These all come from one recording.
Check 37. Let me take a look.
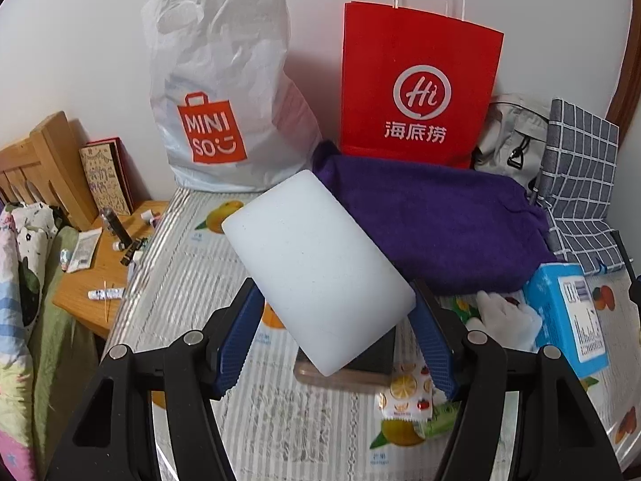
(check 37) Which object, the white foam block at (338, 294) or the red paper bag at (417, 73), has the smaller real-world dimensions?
the white foam block
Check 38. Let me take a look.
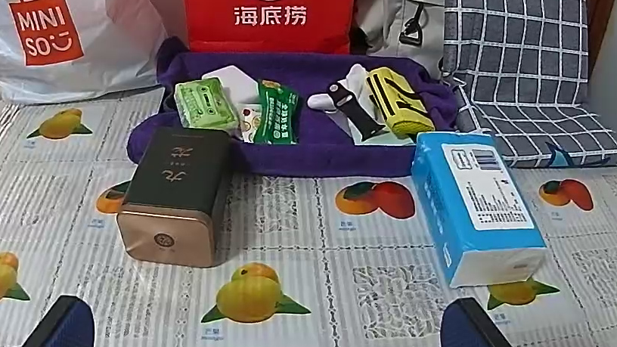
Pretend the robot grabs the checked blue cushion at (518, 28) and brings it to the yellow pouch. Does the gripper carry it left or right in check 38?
left
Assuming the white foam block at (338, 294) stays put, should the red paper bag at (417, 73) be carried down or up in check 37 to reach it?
down
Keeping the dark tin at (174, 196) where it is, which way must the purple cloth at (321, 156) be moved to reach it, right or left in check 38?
left
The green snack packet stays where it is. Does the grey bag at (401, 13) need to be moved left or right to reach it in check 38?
left
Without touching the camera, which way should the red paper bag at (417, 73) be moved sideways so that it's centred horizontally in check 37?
left
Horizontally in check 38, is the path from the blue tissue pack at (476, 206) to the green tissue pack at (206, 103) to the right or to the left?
left
